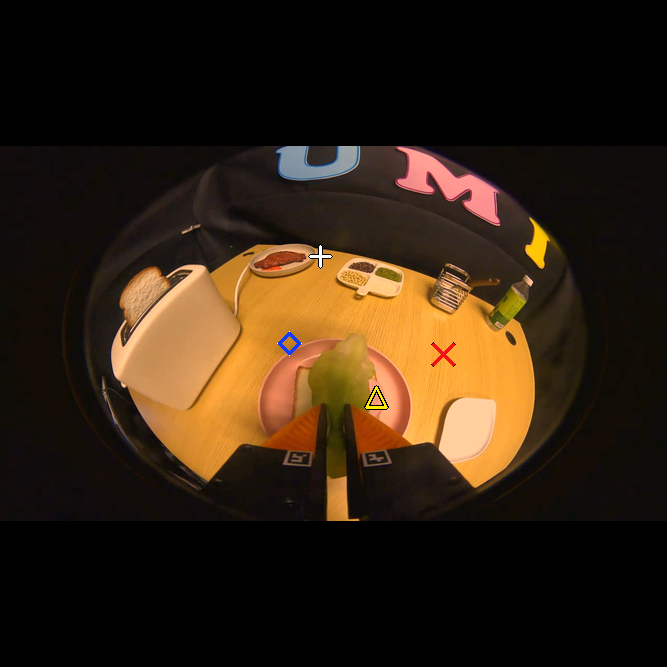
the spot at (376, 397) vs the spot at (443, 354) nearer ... The spot at (376, 397)
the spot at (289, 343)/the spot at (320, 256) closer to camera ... The spot at (289, 343)
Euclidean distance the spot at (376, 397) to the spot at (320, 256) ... 523 millimetres
